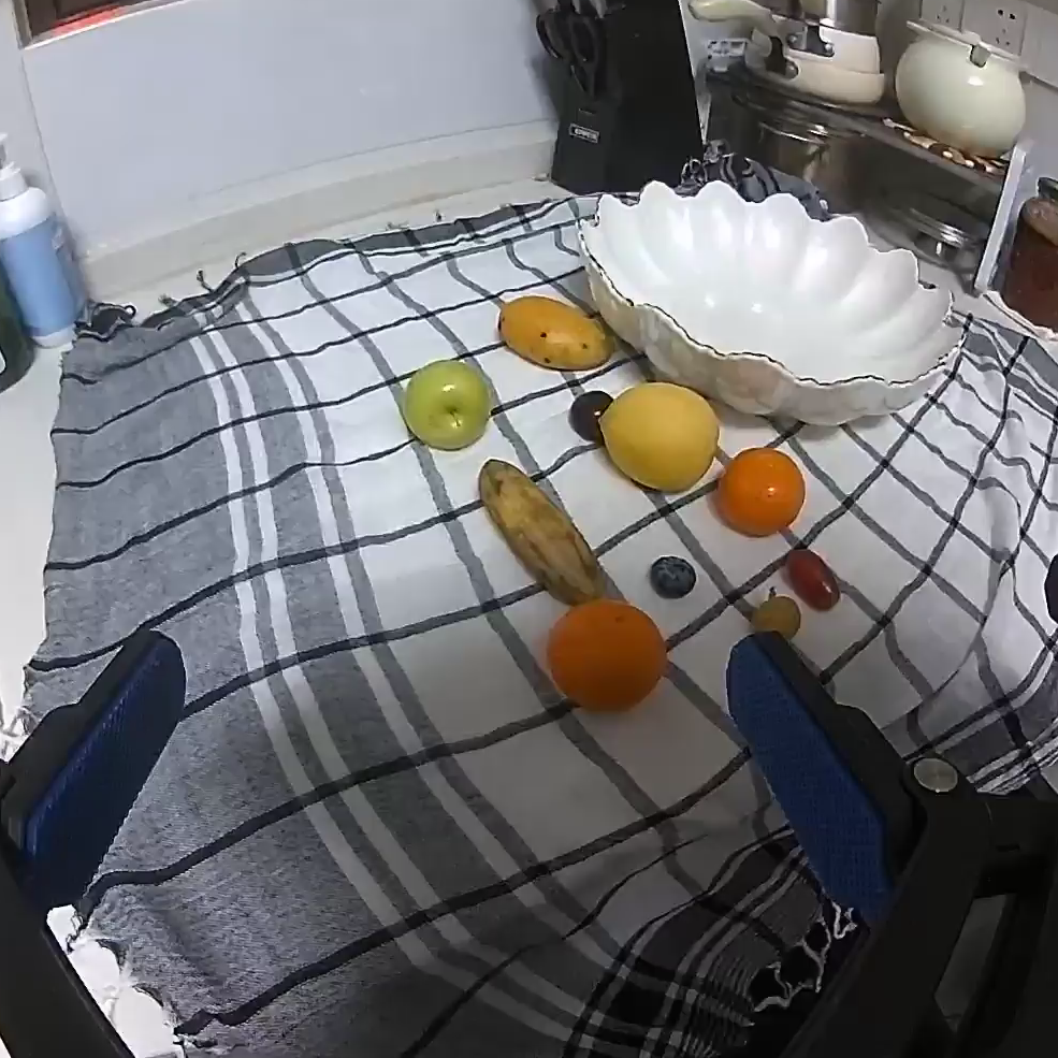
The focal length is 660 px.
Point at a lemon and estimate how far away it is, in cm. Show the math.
Pixel: (663, 432)
Opposite edges: (600, 419), (714, 450)
Size in pixels = sqrt((714 - 600)^2 + (450 - 419)^2) = 118 px
Actual size: about 6.1 cm
Distance = focal length * actual size / size in pixels = 660 * 6.1 / 118 = 34.1 cm
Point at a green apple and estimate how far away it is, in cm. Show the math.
Pixel: (448, 399)
Opposite edges: (403, 393), (489, 414)
Size in pixels = sqrt((489 - 403)^2 + (414 - 393)^2) = 89 px
Actual size: about 4.8 cm
Distance = focal length * actual size / size in pixels = 660 * 4.8 / 89 = 35.6 cm
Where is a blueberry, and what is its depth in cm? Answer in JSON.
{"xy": [675, 578], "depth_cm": 28.9}
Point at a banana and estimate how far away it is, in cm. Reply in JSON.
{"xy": [537, 530], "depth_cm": 29.9}
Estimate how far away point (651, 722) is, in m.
0.249
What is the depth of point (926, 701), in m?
0.252
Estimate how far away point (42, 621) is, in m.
0.291
